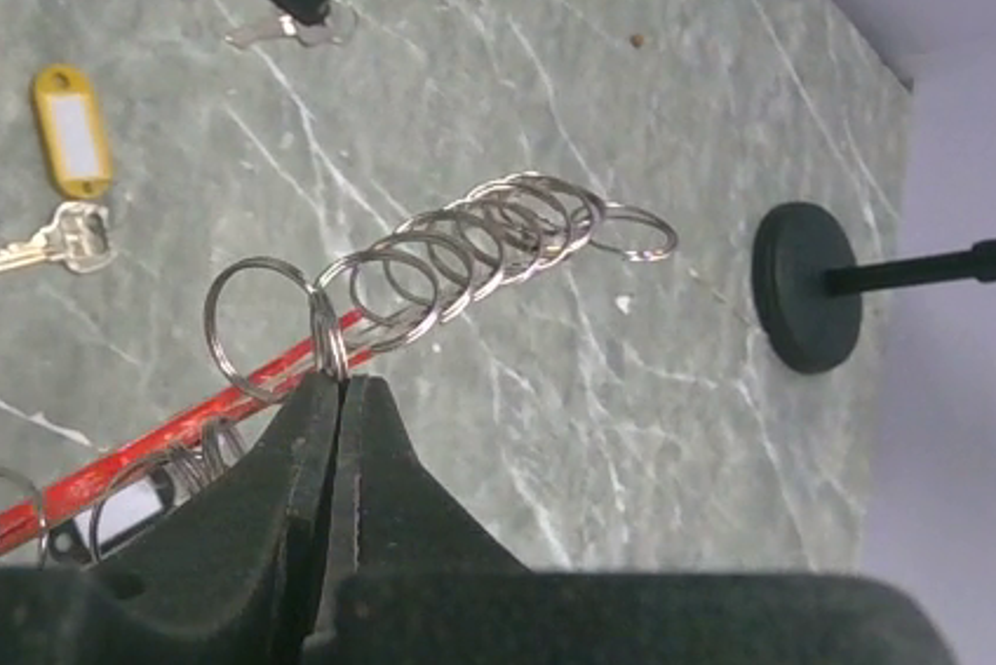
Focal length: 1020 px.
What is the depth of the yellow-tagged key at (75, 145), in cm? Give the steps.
Actual size ~ 4.9 cm
Edges: (55, 67), (90, 199)
Size in the image = sqrt((90 - 55)**2 + (199 - 67)**2) = 137 px
Distance from the camera = focal length * actual size / size in the image = 1020 * 4.9 / 137 = 36.5 cm
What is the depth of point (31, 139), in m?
0.356
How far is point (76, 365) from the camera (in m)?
0.354
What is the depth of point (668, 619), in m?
0.032
